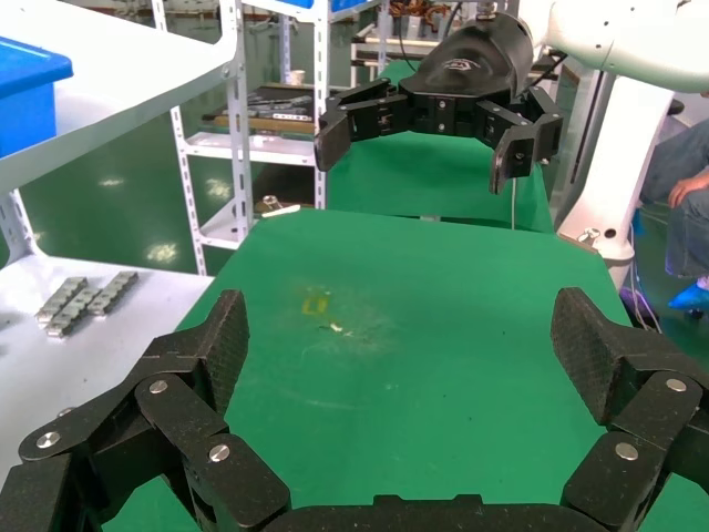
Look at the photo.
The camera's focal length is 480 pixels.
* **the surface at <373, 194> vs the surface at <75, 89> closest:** the surface at <75, 89>
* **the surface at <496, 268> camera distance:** 773 millimetres
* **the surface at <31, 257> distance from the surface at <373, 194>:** 894 millimetres
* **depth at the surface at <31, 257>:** 966 millimetres
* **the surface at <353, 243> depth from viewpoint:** 823 millimetres
